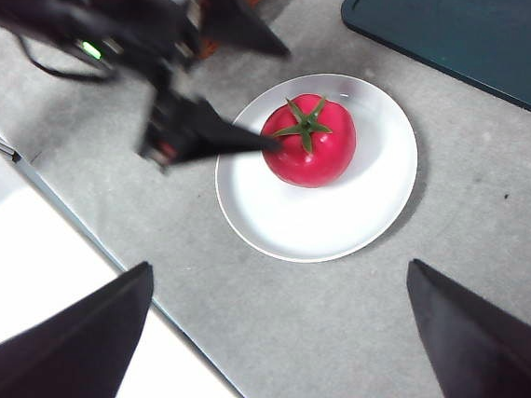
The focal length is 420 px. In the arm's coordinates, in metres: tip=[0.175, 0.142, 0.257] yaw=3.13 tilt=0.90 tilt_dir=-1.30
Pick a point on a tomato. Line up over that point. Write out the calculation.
Tomato: pixel (313, 128)
Where the gripper would land: (377, 349)
Error right in the picture ≈ -0.027 m
Error up in the picture ≈ 0.157 m
Picture right, in the arm's axes = (cos(yaw), sin(yaw)) = (cos(3.13), sin(3.13)) = (-1.000, 0.012)
Picture up, in the arm's axes = (-sin(yaw), cos(yaw)) = (-0.012, -1.000)
Move = error right × picture right + error up × picture up = -0.027 × (-1.000, 0.012) + 0.157 × (-0.012, -1.000) = (0.025, -0.157) m
Target = tip + move = (0.175, 0.142) + (0.025, -0.157) = (0.200, -0.015) m
Length of the move = √(0.025² + (-0.157)²) = 0.159 m
Lined up before the move (within 0.02 m)? 0.159 ≥ 0.02, so no
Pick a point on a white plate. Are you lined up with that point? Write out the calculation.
White plate: pixel (294, 223)
Where the gripper would land: (377, 349)
Error right in the picture ≈ -0.062 m
Error up in the picture ≈ 0.103 m
Picture right, in the arm's axes = (cos(yaw), sin(yaw)) = (cos(3.13), sin(3.13)) = (-1.000, 0.012)
Picture up, in the arm's axes = (-sin(yaw), cos(yaw)) = (-0.012, -1.000)
Move = error right × picture right + error up × picture up = -0.062 × (-1.000, 0.012) + 0.103 × (-0.012, -1.000) = (0.061, -0.104) m
Target = tip + move = (0.175, 0.142) + (0.061, -0.104) = (0.236, 0.038) m
Length of the move = √(0.061² + (-0.104)²) = 0.121 m
Lined up (within 0.02 m)? 0.121 ≥ 0.02, so no
